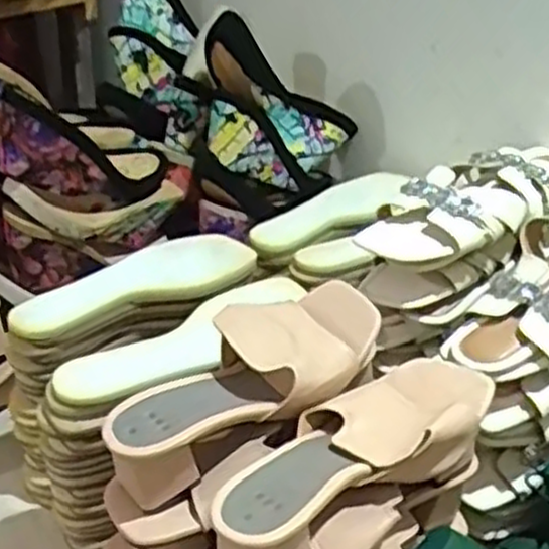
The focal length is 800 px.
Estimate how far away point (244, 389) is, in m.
0.549
